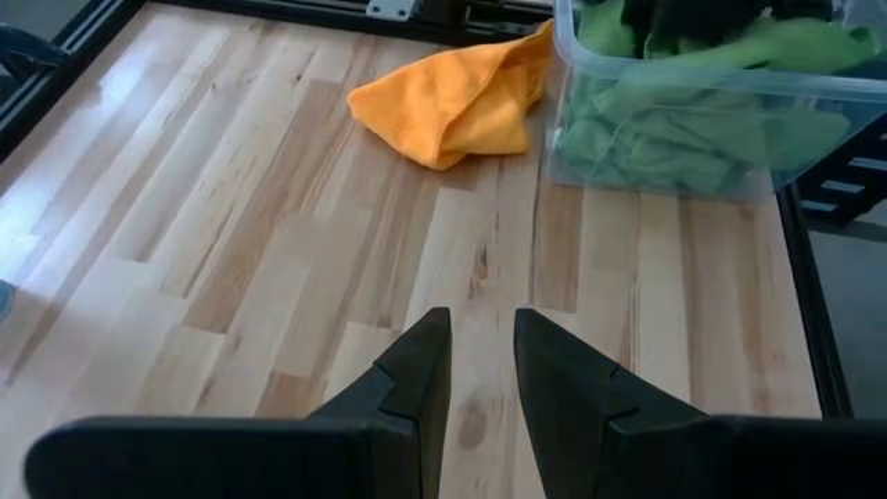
Figure out the length of the orange microfiber towel at column 445, row 108.
=> ~17.9 cm
I'd like the distance from the camera to the green towel at column 654, row 136.
=> ~36.2 cm
